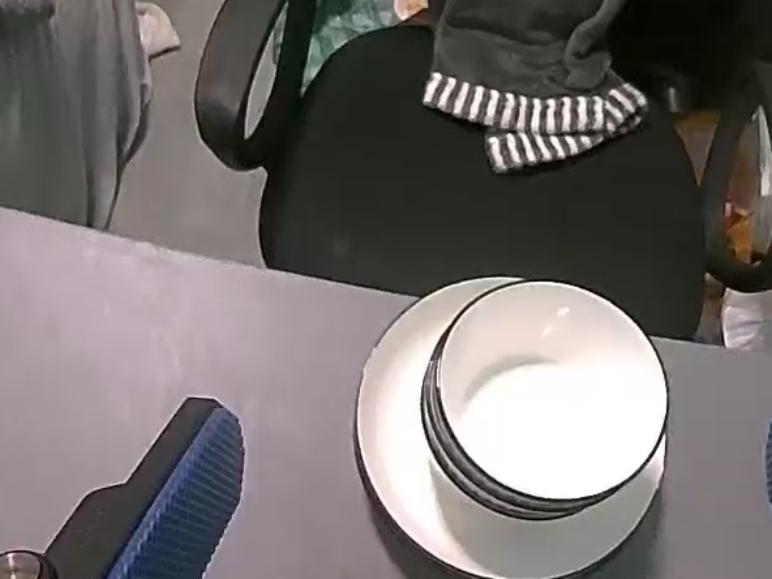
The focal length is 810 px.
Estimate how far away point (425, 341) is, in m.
0.44
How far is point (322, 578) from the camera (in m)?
0.39
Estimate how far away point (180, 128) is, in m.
1.34
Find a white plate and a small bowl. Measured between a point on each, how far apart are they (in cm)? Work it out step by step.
White plate: at (474, 540), depth ≈ 37.4 cm
Small bowl: at (545, 398), depth ≈ 35.6 cm
Difference across the image ≈ 8.7 cm
Depth difference = 37.4 - 35.6 = 1.8 cm
Straight-line distance = √(difference across the image² + depth difference²) = √(8.7² + 1.8²) = 8.9 cm
